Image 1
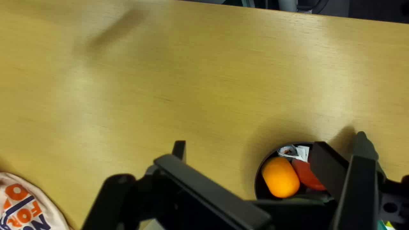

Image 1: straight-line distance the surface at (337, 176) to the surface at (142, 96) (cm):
44.6
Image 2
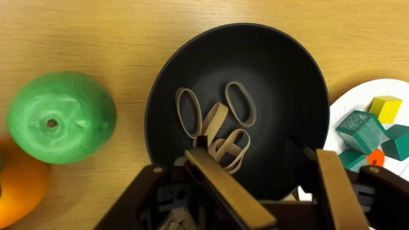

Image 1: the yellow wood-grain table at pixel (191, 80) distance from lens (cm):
48.9
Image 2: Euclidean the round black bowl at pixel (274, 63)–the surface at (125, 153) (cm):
18.2
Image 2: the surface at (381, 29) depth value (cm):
29.0
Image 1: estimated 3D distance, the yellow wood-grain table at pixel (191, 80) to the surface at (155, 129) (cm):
14.0
